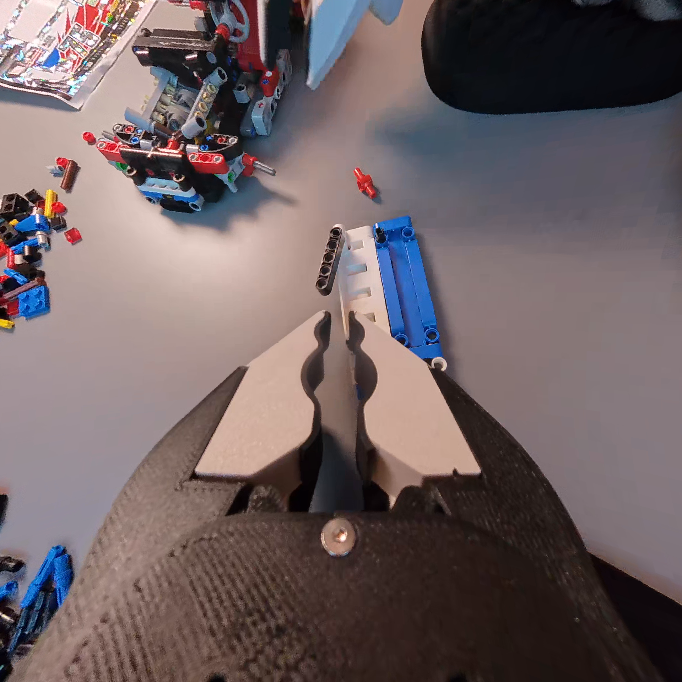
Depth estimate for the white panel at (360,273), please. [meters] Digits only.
0.170
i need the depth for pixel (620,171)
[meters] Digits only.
0.184
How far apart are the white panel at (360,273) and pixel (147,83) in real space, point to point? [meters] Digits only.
0.254
